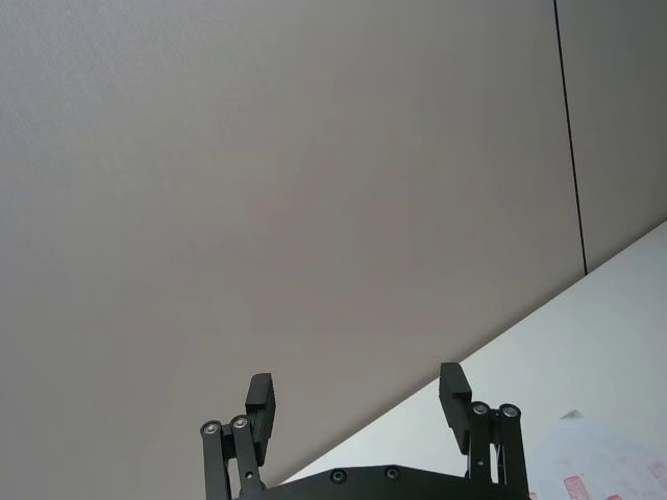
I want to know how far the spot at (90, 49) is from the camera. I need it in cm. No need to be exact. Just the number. 26
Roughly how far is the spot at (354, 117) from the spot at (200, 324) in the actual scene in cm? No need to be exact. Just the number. 22
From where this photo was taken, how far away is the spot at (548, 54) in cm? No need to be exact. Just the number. 47
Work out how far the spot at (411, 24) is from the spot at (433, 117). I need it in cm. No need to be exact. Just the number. 9
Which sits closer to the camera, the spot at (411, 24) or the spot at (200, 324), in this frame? spot at (200, 324)
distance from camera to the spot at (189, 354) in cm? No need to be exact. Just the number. 32
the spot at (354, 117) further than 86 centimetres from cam nope
